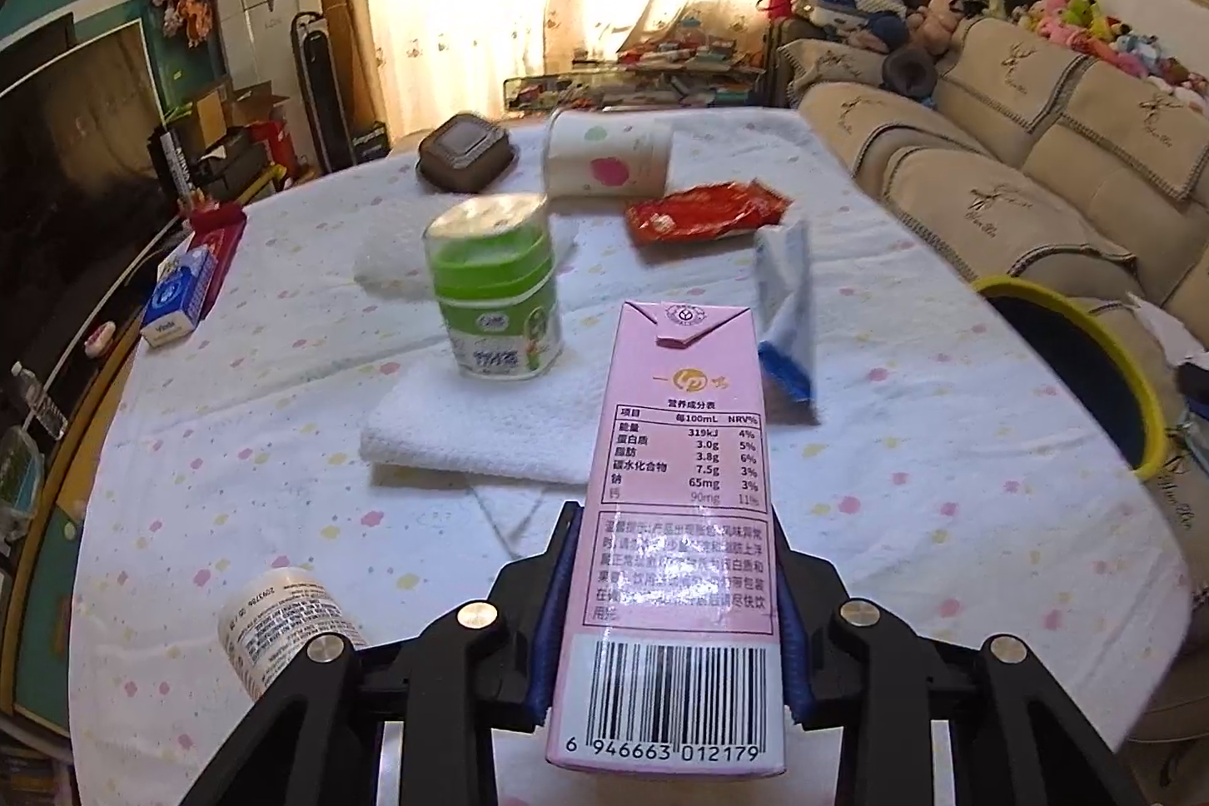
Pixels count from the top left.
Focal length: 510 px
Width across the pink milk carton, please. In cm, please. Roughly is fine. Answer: 4 centimeters
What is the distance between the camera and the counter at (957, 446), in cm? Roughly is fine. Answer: 21 centimeters
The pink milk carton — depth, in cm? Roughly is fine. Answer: 10 centimeters
